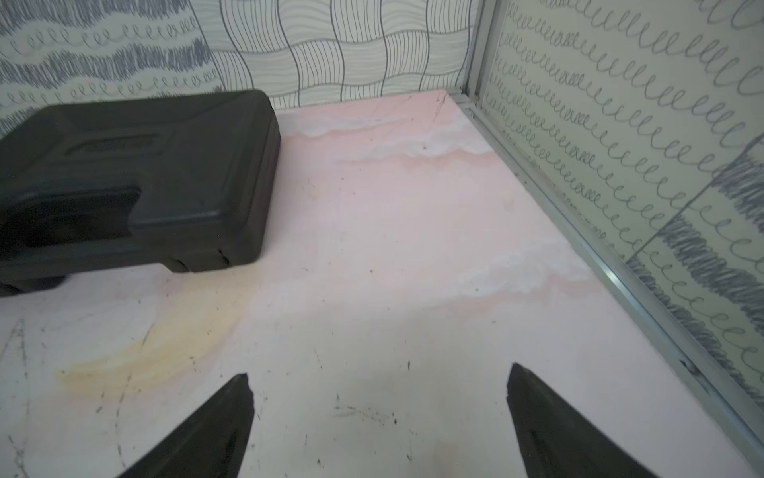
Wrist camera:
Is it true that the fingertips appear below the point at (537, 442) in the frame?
No
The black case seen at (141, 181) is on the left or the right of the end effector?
Left
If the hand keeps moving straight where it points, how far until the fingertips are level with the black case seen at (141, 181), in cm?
13.3 cm
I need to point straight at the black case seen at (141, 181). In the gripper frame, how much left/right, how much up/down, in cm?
Left 17.9 cm / up 3.2 cm
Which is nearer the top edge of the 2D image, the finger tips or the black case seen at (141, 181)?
The black case seen at (141, 181)
